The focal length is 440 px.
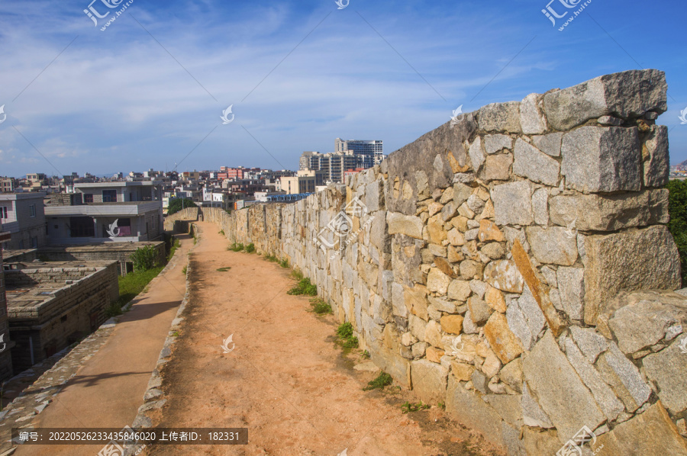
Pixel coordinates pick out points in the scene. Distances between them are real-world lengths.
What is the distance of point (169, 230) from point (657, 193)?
157 ft

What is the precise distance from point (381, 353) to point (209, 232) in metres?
27.9

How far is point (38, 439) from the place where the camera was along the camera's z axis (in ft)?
17.2

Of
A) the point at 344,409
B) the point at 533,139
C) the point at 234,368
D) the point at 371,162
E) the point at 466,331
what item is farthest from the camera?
the point at 371,162

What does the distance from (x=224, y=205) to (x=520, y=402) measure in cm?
6318

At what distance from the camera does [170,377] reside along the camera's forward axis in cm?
520

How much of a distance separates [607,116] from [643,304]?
1022mm

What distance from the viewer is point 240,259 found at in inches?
603

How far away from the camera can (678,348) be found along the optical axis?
6.75 ft

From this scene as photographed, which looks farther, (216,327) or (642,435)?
(216,327)

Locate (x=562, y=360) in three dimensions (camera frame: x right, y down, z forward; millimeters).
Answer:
(1312, 794, 2625)

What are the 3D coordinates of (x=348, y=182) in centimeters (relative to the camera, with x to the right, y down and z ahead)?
(8, -70, 678)

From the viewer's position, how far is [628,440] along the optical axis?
2.23 metres

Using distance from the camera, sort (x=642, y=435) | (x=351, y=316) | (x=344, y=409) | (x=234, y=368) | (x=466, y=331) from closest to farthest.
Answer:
(x=642, y=435) → (x=466, y=331) → (x=344, y=409) → (x=234, y=368) → (x=351, y=316)

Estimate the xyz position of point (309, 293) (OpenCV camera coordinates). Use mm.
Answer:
(-713, 1370, 9188)

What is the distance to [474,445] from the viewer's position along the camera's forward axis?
3.30m

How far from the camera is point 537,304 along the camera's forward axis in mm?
2803

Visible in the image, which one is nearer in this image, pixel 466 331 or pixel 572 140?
pixel 572 140

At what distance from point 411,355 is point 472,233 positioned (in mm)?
1635

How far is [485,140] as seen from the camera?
10.6ft

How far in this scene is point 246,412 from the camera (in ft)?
14.3

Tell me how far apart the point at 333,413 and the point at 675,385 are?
294 cm

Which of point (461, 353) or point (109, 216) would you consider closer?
point (461, 353)
